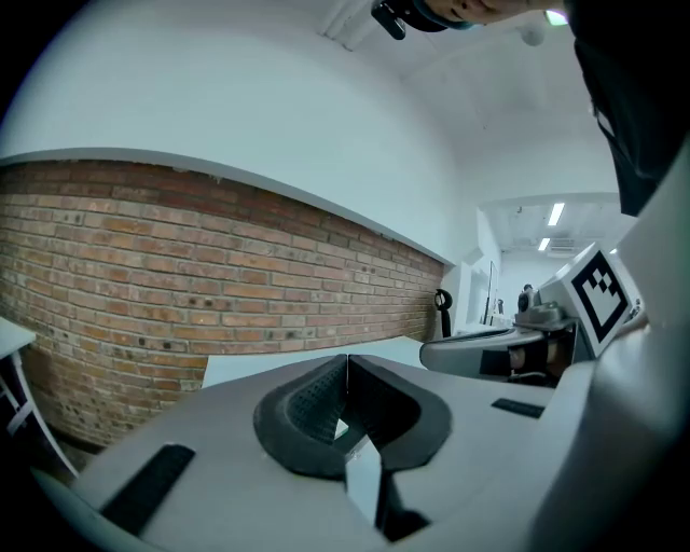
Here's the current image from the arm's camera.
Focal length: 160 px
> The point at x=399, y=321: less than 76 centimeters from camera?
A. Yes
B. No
B.
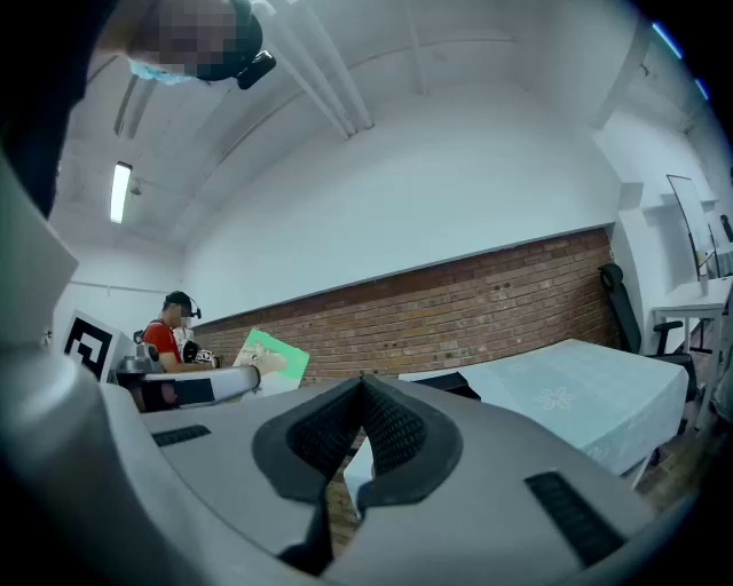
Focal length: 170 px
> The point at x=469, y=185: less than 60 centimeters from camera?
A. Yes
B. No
B.
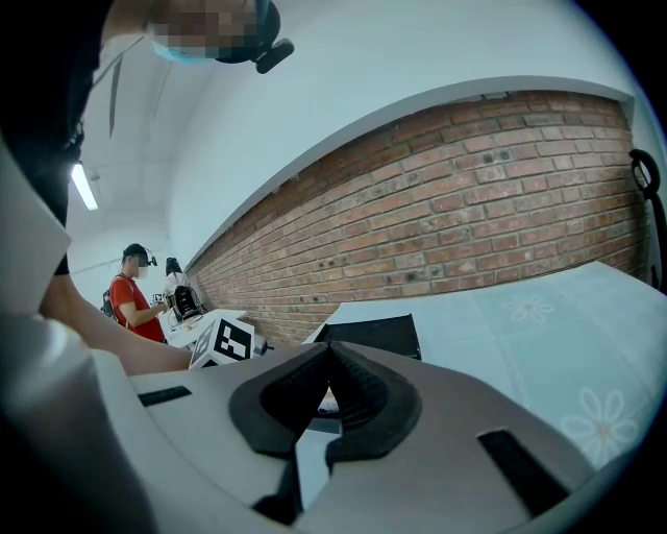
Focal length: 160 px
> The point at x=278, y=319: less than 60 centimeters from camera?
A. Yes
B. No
B.
